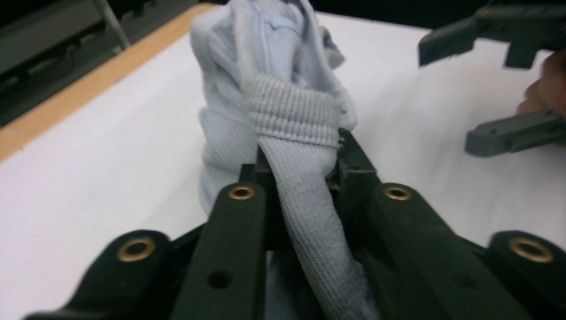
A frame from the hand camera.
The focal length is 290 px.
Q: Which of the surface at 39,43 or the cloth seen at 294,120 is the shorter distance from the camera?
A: the cloth seen at 294,120
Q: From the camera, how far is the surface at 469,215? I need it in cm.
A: 22.2 cm
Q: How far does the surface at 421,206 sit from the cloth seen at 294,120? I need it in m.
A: 0.045 m
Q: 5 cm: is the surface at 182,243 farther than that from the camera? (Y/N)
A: Y
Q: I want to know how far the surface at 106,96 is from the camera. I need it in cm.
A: 36.9 cm
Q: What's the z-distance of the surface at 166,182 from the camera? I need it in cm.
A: 27.2 cm
